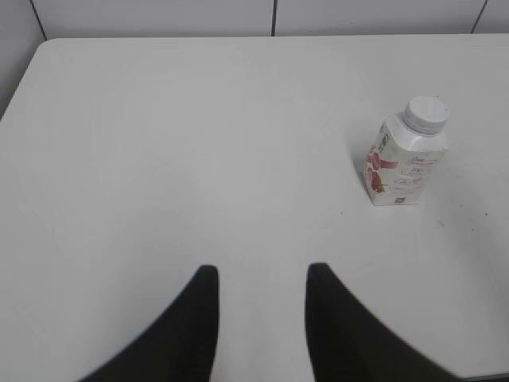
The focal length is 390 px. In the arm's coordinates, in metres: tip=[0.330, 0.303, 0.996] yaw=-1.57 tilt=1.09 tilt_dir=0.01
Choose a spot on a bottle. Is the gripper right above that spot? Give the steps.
Bottle: at (403, 167)
Going straight down, the gripper lands: below the picture
Gap right in the picture ~ 0.142 m
Gap up in the picture ~ 0.213 m
Picture right, in the arm's axes = (cos(yaw), sin(yaw)) = (cos(-1.57), sin(-1.57)) = (0.001, -1.000)
Picture up, in the arm's axes = (-sin(yaw), cos(yaw)) = (1.000, 0.001)
Move = gap right * picture right + gap up * picture up = 0.142 * (0.001, -1.000) + 0.213 * (1.000, 0.001) = (0.213, -0.142) m
New position = tip + move = (0.330, 0.303) + (0.213, -0.142) = (0.543, 0.161) m
Distance to move = sqrt(0.213**2 + (-0.142)**2) = 0.256 m
Lined up (within 0.02 m)? 0.256 >= 0.02, so no
